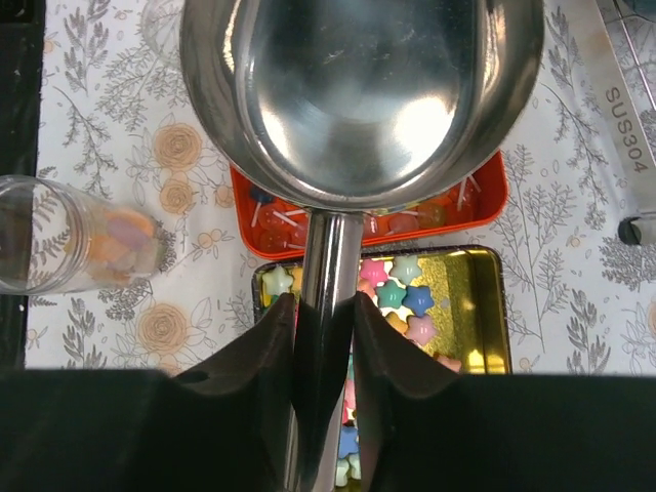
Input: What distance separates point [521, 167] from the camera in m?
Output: That's 0.330 m.
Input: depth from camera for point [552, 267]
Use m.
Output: About 0.326 m from the camera.
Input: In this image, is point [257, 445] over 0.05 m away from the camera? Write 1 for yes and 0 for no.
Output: 1
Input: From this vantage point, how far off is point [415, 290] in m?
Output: The camera is 0.307 m from point [415, 290].
